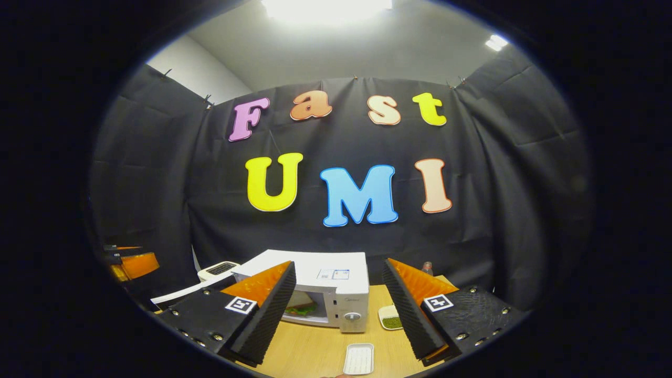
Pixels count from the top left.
From where the picture was taken, the spot at pixel (305,268) is about 45.6 centimeters away.
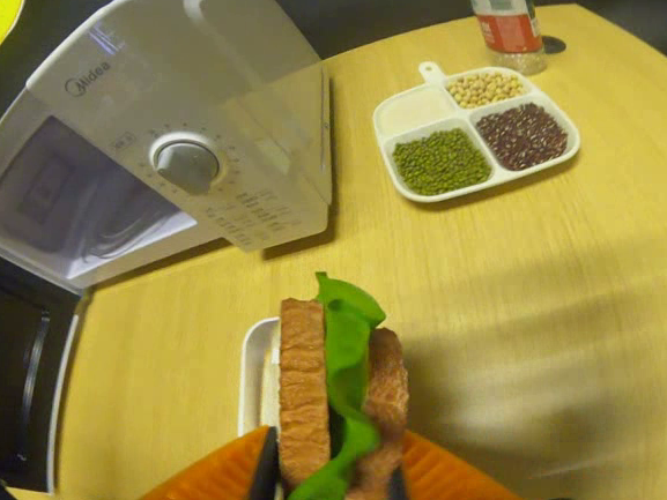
From where the picture was taken, the spot at pixel (361,426) is about 10.7 centimeters away.
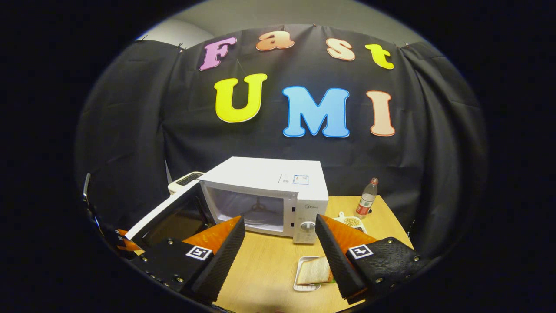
From where the picture was taken, the spot at pixel (169,102) is about 59.2 centimeters away.
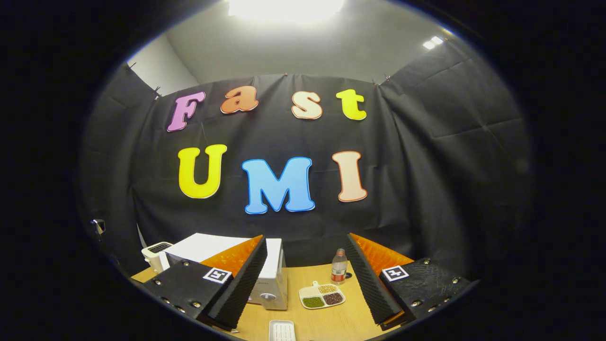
From where the picture was taken, the spot at pixel (345,115) is about 81.3 centimeters away.
